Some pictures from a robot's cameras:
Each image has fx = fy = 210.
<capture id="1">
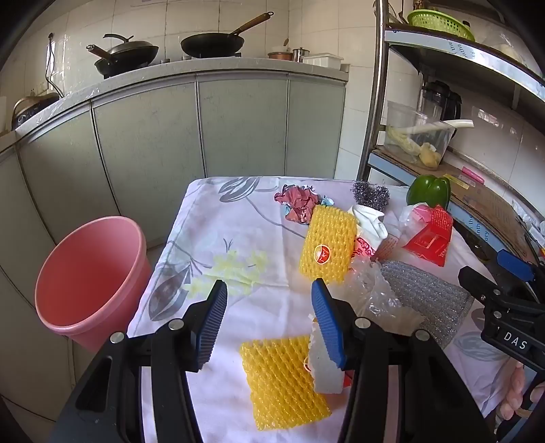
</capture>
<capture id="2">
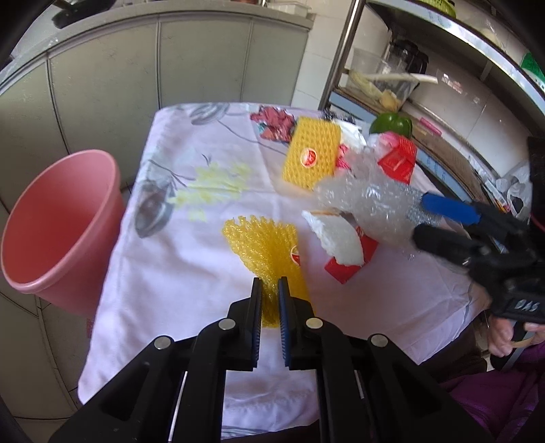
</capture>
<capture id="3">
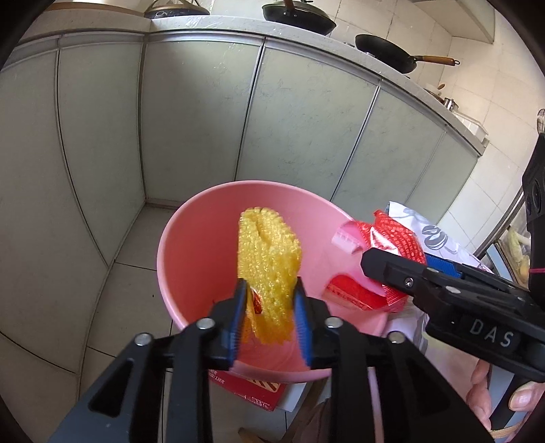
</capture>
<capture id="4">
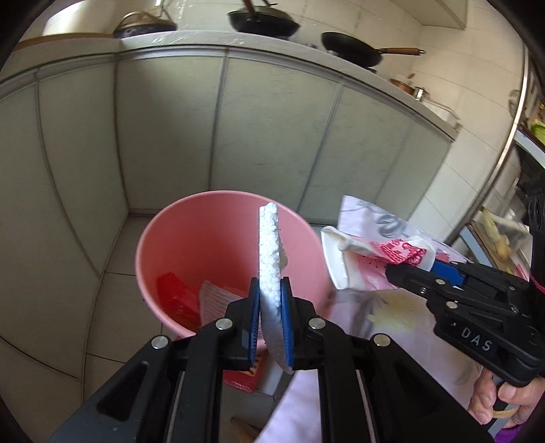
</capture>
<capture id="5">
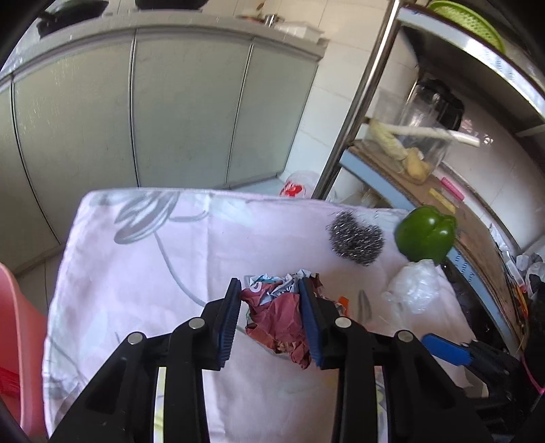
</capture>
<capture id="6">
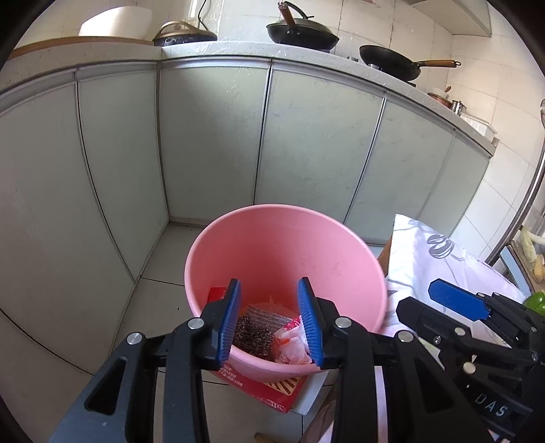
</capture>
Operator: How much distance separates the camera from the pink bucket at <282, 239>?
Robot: Roughly 0.321 m from the viewpoint.
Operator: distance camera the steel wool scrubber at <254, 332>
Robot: Roughly 0.270 m.
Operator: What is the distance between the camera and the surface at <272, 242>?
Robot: About 0.322 m.
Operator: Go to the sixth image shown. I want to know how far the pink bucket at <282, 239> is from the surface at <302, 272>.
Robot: Around 0.076 m, point to point.
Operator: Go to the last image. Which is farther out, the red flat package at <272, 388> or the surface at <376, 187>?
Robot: My answer is the surface at <376, 187>.
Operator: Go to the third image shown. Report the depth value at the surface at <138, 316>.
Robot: The camera is 0.494 m from the surface at <138, 316>.
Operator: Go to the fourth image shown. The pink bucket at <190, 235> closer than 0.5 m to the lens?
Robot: Yep.
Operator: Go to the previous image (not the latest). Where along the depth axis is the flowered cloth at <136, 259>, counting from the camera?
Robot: Somewhere near 0.165 m.
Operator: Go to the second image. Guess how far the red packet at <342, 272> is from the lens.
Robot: About 0.169 m from the camera.
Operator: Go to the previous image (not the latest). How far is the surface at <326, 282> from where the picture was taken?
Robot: Depth: 0.205 m.
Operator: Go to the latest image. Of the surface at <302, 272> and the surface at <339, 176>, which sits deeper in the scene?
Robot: The surface at <339, 176> is the more distant one.
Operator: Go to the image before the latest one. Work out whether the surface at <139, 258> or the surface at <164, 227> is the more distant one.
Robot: The surface at <164, 227>, it's more distant.
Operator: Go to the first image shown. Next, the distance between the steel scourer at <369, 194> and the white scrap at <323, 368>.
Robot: ~0.301 m
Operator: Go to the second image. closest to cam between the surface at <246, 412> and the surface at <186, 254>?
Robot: The surface at <246, 412> is closest.
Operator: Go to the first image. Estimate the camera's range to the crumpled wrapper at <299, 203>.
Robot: 0.288 m.
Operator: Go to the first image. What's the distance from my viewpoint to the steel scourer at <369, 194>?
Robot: Approximately 0.334 m.
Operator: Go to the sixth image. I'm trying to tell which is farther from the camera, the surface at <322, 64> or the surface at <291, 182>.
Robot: That's the surface at <291, 182>.
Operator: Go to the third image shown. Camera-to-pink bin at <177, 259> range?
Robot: Depth: 0.180 m.
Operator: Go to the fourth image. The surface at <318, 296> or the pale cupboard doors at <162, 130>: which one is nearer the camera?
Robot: The nearer one is the surface at <318, 296>.
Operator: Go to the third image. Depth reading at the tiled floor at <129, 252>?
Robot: 0.635 m or so.
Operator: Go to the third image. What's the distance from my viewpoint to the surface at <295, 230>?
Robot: About 0.291 m.
